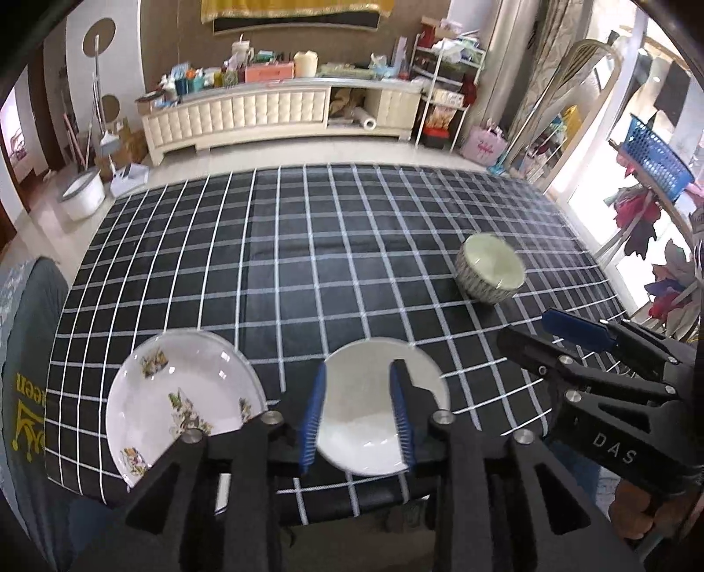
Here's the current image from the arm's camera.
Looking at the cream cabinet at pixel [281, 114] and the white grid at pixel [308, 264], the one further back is the cream cabinet.
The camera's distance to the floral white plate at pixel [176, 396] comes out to 8.1 inches.
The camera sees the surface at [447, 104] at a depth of 50.7 inches.
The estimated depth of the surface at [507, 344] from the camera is 5.1 inches.
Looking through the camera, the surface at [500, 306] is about 13.8 inches away.
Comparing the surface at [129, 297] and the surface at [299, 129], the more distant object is the surface at [299, 129].
